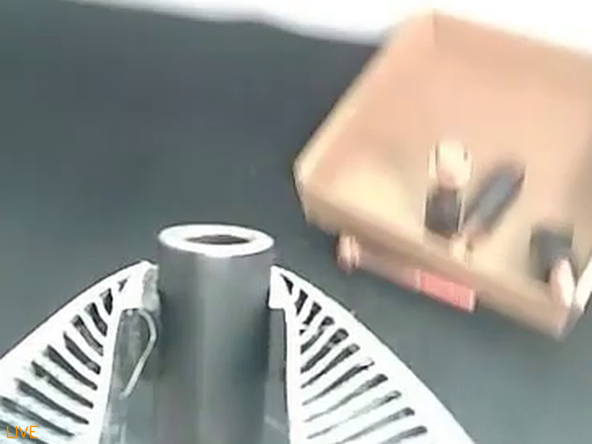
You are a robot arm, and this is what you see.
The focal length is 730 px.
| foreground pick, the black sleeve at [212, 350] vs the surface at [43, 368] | the surface at [43, 368] |
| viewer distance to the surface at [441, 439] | 9.5 cm |
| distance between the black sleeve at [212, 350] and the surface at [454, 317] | 30.2 cm |
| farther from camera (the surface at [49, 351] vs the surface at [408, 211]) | the surface at [408, 211] |
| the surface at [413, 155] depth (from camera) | 49.0 cm |
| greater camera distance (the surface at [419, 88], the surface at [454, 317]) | the surface at [419, 88] |
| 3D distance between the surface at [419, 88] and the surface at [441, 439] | 44.9 cm |
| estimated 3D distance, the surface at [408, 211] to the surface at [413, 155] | 4.7 cm |
